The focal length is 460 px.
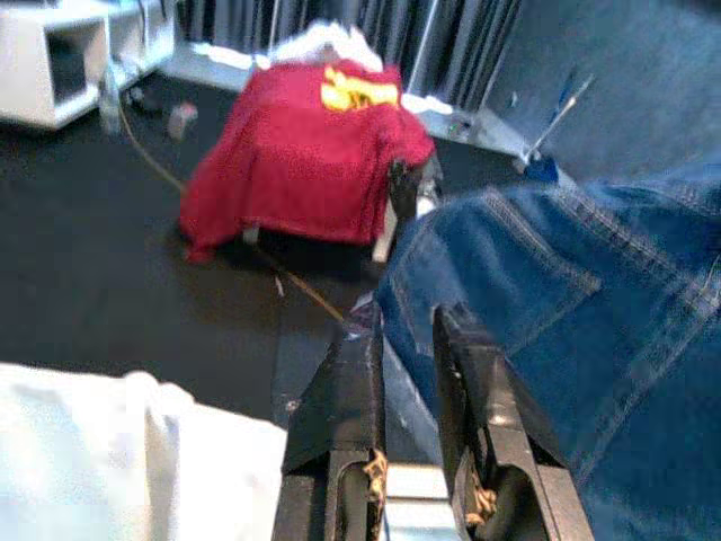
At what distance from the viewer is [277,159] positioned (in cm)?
121.2

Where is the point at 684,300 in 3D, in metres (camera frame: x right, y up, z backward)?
(0.210, -0.023, -0.293)

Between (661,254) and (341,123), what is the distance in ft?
3.646

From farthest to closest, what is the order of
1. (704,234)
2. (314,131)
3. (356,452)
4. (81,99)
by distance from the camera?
(81,99)
(314,131)
(704,234)
(356,452)

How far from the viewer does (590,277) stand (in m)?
0.323

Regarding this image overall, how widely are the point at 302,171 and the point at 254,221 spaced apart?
19.0cm

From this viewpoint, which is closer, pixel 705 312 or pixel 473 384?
pixel 473 384

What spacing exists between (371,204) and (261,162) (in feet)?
1.036

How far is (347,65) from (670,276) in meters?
1.449

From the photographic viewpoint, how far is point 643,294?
0.307 metres

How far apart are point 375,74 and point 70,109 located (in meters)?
1.145

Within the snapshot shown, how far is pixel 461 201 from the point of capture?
34.8 centimetres

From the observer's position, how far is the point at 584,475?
1.112 ft

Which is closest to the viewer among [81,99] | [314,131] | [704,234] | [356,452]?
[356,452]

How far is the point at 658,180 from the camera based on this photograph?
303 millimetres

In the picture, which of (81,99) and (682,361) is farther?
(81,99)

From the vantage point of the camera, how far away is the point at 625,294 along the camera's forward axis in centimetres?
31.3

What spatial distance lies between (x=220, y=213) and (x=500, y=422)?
1.304 m

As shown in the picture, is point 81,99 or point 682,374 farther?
point 81,99

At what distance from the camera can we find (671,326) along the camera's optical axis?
29.9 centimetres

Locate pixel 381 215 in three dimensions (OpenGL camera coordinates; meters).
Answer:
(0.057, 0.138, -1.275)

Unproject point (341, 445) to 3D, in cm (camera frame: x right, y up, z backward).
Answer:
(-0.3, -2.6, -6.4)

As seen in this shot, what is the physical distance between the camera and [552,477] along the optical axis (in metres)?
0.062
